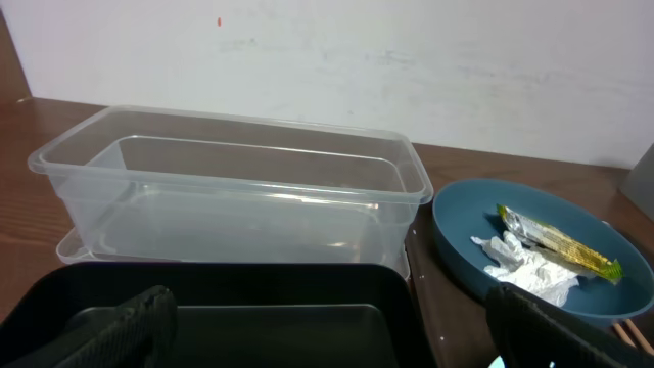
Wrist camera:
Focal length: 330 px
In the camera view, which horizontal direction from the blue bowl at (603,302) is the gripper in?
left
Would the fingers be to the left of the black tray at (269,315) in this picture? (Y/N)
N
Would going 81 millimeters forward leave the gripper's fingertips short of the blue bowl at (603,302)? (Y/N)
Y
